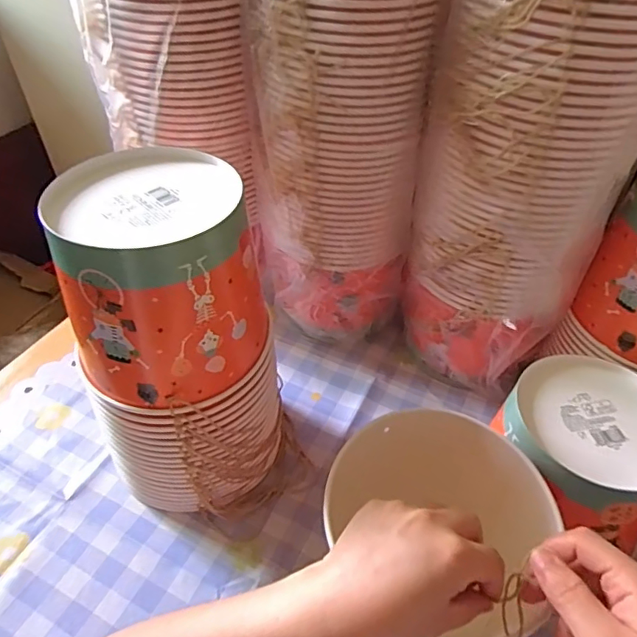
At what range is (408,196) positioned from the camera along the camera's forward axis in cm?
50.1

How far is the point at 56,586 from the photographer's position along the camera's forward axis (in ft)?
1.453

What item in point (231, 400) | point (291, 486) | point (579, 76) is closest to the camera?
point (579, 76)

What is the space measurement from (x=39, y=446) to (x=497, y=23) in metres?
0.558

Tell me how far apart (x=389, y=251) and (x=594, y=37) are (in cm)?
25.7

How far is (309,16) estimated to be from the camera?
393mm

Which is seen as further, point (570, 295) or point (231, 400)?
point (570, 295)

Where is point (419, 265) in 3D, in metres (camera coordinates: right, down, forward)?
(0.101, -0.053, 0.519)

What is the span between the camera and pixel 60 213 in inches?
13.70

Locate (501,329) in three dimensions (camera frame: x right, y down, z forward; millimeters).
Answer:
(173, 11, 492)

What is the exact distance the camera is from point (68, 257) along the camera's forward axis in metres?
0.339

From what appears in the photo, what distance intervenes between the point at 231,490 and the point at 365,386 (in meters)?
0.195

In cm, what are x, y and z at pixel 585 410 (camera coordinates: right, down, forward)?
(22.2, 7.7, 43.4)

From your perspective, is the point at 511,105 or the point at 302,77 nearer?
the point at 511,105

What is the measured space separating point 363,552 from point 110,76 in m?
0.458

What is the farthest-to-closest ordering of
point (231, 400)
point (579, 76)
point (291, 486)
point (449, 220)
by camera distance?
1. point (291, 486)
2. point (449, 220)
3. point (231, 400)
4. point (579, 76)

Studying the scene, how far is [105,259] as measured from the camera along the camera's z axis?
13.27 inches

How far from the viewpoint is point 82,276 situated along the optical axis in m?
0.323

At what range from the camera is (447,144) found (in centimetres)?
42.5

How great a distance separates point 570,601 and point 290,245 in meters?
0.390

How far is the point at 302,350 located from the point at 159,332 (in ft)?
1.046

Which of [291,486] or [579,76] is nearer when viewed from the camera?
[579,76]

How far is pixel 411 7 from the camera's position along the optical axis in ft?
1.231
